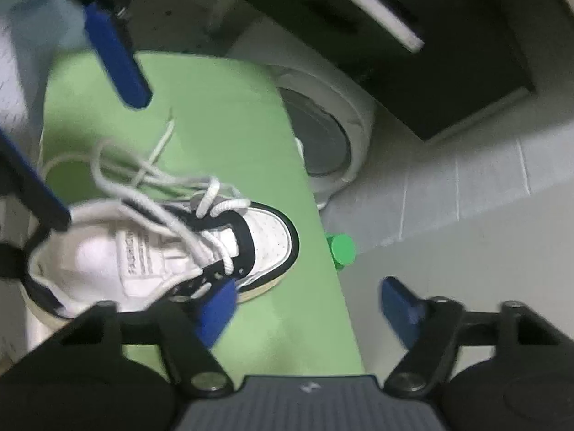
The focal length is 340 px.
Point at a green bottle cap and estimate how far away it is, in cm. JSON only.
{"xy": [342, 245], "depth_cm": 49.1}
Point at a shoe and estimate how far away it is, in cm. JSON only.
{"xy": [129, 249], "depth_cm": 21.2}
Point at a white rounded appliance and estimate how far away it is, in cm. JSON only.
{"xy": [329, 111], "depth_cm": 51.0}
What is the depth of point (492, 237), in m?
0.348
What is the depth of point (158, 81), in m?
0.348
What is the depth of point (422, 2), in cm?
31.7
